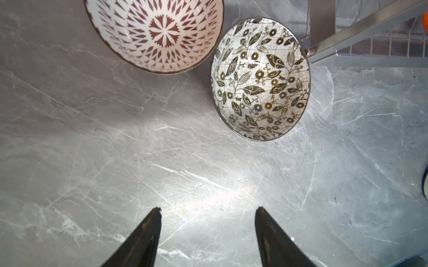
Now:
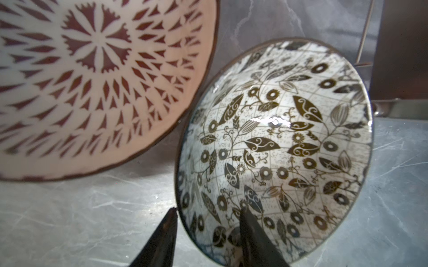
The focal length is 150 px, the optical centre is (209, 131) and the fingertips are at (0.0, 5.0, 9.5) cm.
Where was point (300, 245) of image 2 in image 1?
[279, 131]
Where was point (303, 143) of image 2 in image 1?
[278, 84]
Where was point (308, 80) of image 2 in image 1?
[270, 41]
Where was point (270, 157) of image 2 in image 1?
[259, 98]
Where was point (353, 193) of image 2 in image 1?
[305, 99]
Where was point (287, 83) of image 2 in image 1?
[261, 47]
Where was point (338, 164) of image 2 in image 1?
[296, 87]
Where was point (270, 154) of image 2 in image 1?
[259, 96]
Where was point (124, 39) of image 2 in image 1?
[176, 30]
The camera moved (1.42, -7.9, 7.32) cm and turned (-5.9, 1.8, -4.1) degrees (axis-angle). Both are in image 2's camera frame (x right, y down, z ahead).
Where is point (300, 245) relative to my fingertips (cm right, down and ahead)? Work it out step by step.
Same point in image 1: (279, 131)
Lens distortion: small
Without the rotation = (279, 131) rotated by (5.9, -1.8, 4.1) degrees = (274, 120)
Disparity in y = 120 - 245 = -125 px
Pixels from centre = 120 - 131 = -11 px
Depth = (focal length × move down - pixels from centre × move ahead) / disparity = (150 × (-7.9) - (-11) × 7.32) / (-125) = (-1185 - (-80.52)) / (-125) = -1104.48 / (-125) = 8.8 cm
Right of the camera ≈ 5.4 cm
Down from the camera ≈ 6.3 cm
Offset = (right, down, depth) - fingertips = (5.4, 6.3, 8.8) - (0.0, 5.0, 9.5) = (5.4, 1.3, -0.7) cm
If I closed now, would that point be between the fingertips? no
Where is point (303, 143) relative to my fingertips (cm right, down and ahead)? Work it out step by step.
Same point in image 1: (278, 84)
Lens distortion: small, but non-square pixels can throw off triangulation
Estimated depth ≈ 11.6 cm
Right of the camera = (x - centre x) × depth / focal length = (303 - 209) × 11.6 / 150 = 7.3 cm
Down from the camera = (y - centre y) × depth / focal length = (143 - 131) × 11.6 / 150 = 0.9 cm
Offset = (right, down, depth) - fingertips = (7.3, 0.9, 11.6) - (0.0, 5.0, 9.5) = (7.3, -4.1, 2.1) cm
If I closed now, would that point be between the fingertips? no
